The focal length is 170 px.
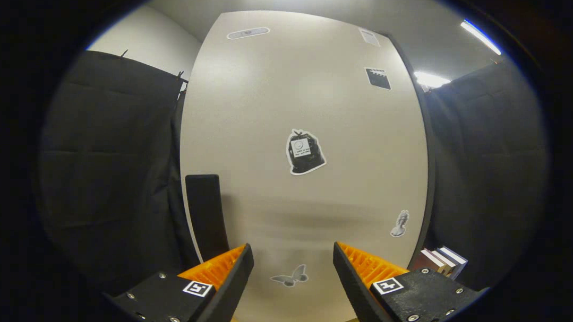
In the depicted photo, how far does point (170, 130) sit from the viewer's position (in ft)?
2.919

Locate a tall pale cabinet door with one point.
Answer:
[300,107]

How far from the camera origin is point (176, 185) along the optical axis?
0.830 metres

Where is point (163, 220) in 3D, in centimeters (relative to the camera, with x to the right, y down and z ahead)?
(-66.9, 35.1, 71.3)

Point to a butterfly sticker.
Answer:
(291, 280)

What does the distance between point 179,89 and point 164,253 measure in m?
1.178

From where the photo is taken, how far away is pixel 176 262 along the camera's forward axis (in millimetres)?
666

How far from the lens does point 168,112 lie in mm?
867

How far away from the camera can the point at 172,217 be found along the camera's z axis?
0.774 metres

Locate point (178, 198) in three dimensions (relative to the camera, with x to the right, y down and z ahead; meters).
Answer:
(-0.601, 0.226, 0.812)

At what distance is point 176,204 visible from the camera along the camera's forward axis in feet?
2.618

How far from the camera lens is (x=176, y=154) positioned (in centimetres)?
87.1

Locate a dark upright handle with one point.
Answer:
(206, 217)

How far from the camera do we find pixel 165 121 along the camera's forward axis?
0.854m

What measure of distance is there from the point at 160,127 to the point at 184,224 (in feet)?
2.129
